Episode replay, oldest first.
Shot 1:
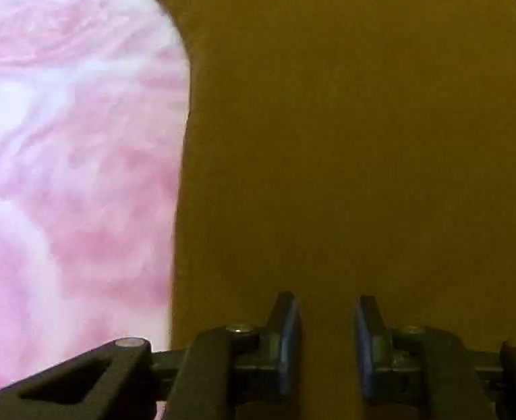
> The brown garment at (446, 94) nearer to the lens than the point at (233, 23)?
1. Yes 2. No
1. Yes
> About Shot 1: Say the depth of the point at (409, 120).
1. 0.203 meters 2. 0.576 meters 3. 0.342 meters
1. 0.203 meters
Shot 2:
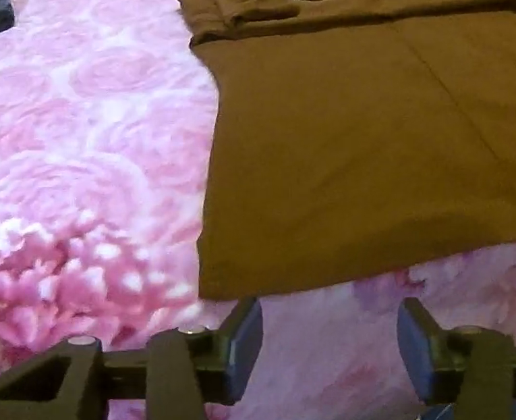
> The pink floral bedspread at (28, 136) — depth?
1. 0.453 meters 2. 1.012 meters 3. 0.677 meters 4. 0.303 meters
1. 0.453 meters
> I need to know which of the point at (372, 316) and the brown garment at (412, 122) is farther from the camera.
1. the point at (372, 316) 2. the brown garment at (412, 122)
2. the brown garment at (412, 122)
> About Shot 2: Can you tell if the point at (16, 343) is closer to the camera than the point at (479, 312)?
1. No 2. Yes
2. Yes
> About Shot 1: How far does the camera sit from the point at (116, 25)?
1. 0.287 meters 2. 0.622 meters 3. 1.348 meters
1. 0.287 meters
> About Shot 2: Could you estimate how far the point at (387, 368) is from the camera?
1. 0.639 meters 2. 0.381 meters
2. 0.381 meters
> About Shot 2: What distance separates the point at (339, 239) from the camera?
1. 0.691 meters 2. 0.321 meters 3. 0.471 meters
2. 0.321 meters
